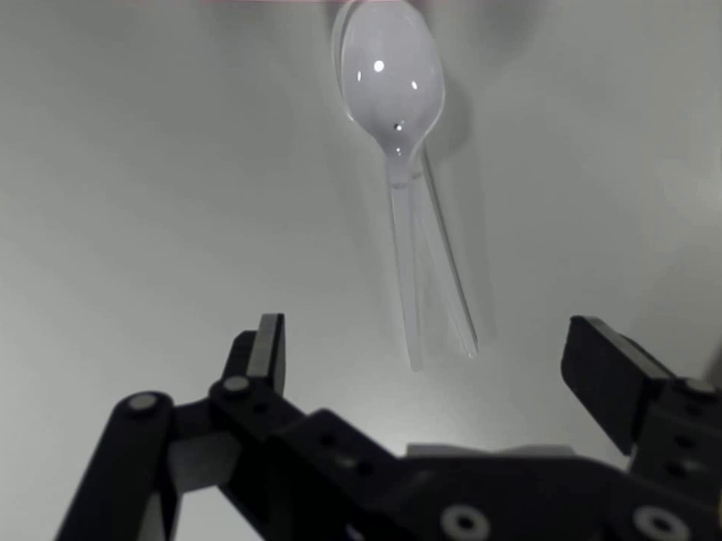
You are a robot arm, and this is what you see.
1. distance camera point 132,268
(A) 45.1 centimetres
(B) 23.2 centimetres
B
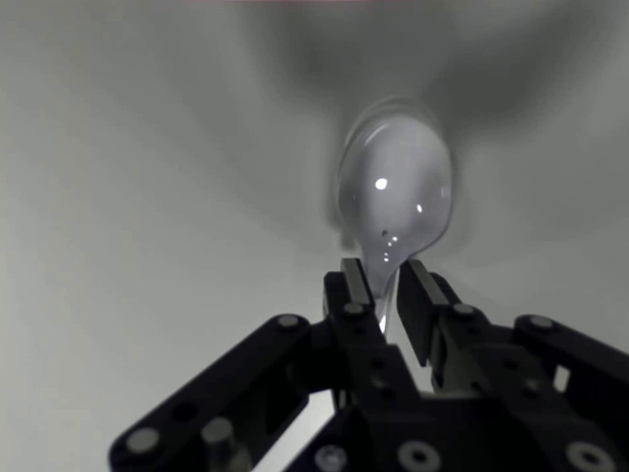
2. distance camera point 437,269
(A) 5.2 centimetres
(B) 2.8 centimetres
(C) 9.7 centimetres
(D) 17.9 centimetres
D
